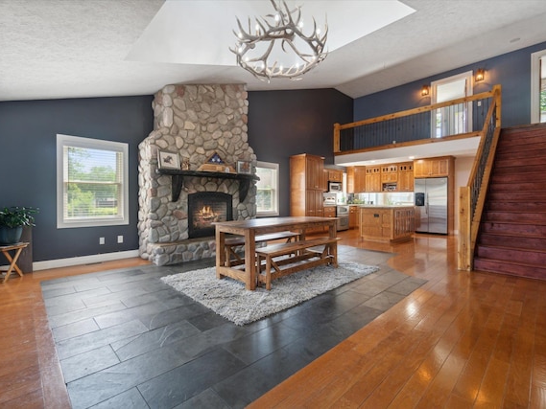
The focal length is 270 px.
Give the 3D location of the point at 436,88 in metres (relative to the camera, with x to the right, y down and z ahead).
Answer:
(4.86, -3.46, 8.28)

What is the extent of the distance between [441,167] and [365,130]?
2.77 meters

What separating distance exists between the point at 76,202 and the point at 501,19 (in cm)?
849

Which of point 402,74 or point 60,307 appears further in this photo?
point 402,74

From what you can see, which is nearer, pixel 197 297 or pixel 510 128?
pixel 197 297

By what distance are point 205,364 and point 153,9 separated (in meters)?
2.97

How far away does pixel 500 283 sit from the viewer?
11.3 ft

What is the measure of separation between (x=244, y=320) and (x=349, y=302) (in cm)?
114

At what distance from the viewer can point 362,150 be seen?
8.32 meters

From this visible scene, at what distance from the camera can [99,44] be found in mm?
2828

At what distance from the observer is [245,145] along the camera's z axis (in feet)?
19.0

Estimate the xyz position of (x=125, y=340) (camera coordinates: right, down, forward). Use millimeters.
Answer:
(-1122, 1034, 2038)

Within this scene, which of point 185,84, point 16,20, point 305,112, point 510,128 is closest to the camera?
point 16,20

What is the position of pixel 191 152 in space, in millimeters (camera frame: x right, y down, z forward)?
(-1520, -961, 5031)

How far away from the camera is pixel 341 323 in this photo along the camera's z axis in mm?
2335

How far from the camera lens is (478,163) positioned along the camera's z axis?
15.4 feet

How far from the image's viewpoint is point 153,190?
4517 millimetres

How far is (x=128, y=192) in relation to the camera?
4829 millimetres

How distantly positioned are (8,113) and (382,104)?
9539mm

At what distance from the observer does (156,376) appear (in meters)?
1.61

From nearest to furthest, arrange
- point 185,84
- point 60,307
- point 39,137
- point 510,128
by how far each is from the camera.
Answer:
point 60,307 < point 39,137 < point 185,84 < point 510,128

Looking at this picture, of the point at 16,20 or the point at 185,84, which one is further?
the point at 185,84

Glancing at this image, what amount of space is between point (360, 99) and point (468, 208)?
702 centimetres
